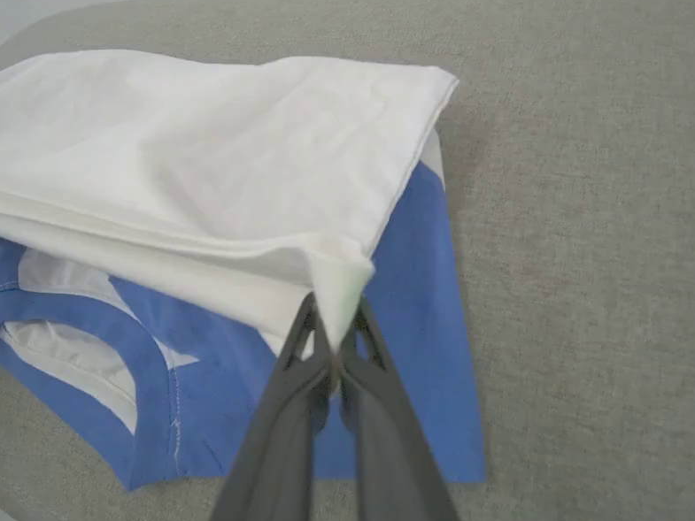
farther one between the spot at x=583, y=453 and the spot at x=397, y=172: spot at x=397, y=172
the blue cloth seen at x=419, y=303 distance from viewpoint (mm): 187
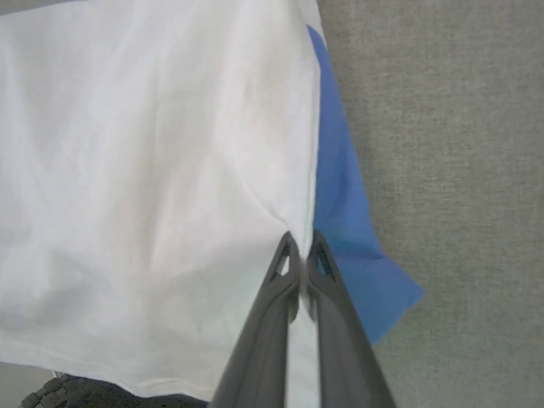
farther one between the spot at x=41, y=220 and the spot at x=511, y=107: spot at x=41, y=220
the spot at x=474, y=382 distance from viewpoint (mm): 109
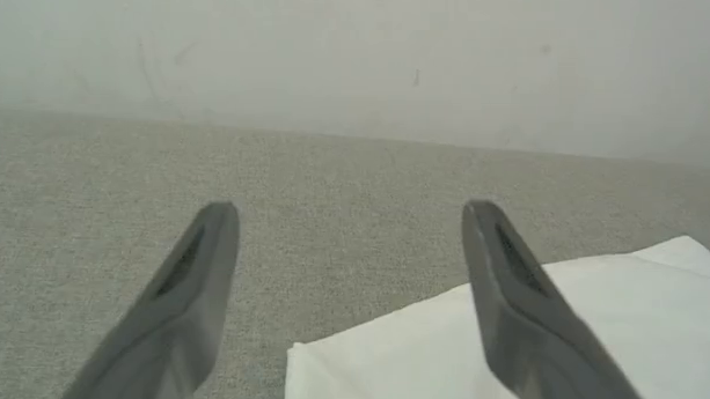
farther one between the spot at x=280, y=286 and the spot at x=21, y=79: spot at x=21, y=79
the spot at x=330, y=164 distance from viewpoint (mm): 405
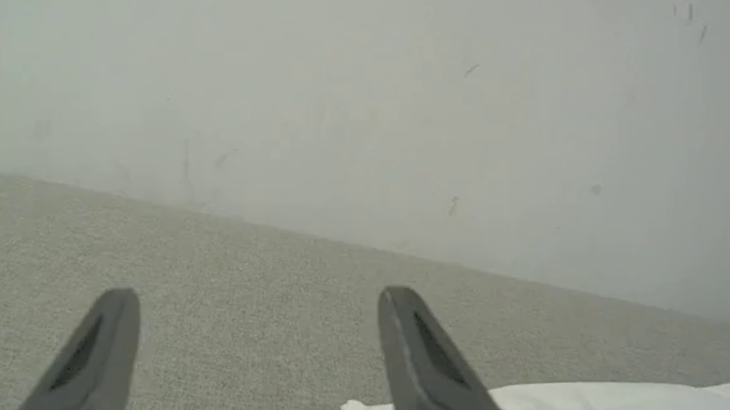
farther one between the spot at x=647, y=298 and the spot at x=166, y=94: spot at x=647, y=298
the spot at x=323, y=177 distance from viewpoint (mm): 591
